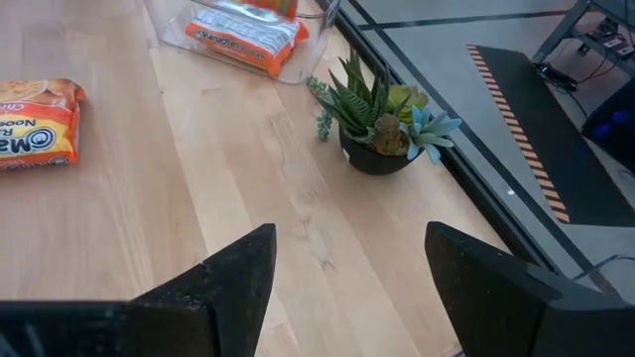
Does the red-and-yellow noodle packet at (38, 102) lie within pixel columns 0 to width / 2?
yes
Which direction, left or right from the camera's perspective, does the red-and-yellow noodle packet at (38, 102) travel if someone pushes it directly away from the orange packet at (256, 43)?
left
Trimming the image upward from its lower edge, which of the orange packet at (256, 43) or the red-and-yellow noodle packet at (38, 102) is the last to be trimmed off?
the orange packet
